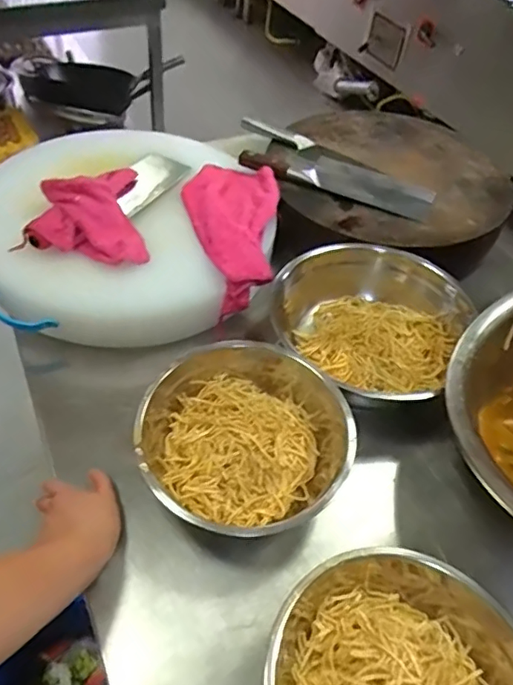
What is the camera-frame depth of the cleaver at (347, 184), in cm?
90.2
